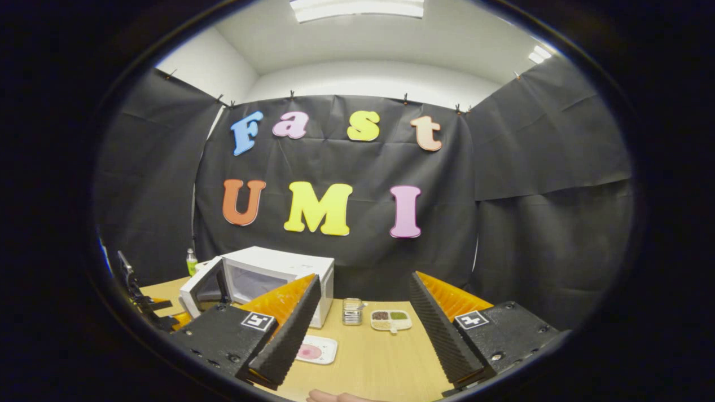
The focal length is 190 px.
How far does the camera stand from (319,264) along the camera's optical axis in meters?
0.719

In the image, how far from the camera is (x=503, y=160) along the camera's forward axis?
0.729 meters

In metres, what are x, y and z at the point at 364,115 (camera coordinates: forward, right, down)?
(1.047, 0.042, -0.623)

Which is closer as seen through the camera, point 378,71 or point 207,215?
point 207,215

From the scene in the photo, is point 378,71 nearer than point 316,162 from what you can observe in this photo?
No

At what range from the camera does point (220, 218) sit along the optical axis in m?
0.938

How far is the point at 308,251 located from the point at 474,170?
1.155 m

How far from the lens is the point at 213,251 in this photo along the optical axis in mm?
929

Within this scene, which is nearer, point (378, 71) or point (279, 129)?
point (279, 129)

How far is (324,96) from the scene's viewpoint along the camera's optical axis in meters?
1.047

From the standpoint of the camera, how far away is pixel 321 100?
1.042 metres

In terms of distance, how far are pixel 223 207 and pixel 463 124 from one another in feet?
5.740

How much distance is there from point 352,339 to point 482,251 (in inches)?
34.12

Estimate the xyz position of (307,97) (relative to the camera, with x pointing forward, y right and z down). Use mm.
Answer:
(1041, -349, -816)

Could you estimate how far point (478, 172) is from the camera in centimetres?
95.4

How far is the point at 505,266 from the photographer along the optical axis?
0.621 meters

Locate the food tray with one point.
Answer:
(316, 350)

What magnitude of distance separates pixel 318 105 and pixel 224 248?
123.8 cm
